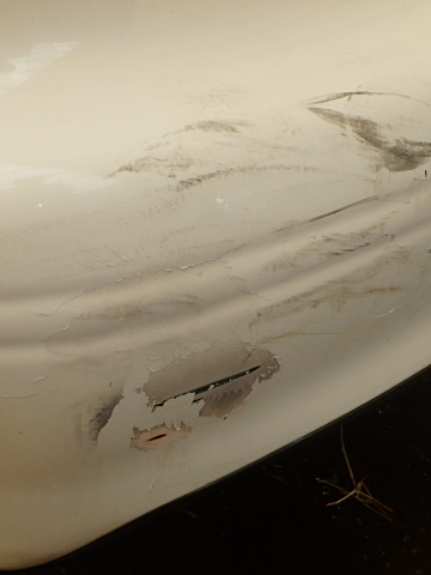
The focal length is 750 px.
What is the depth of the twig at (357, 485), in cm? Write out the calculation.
Edge pixels: (339, 431), (392, 518)
Actual span ≈ 12.8 cm
Span in pixels = √((392 - 339)² + (518 - 431)²) = 102 px
Depth = focal length × actual span / span in pixels = 750 × 12.8 / 102 = 94.1 cm
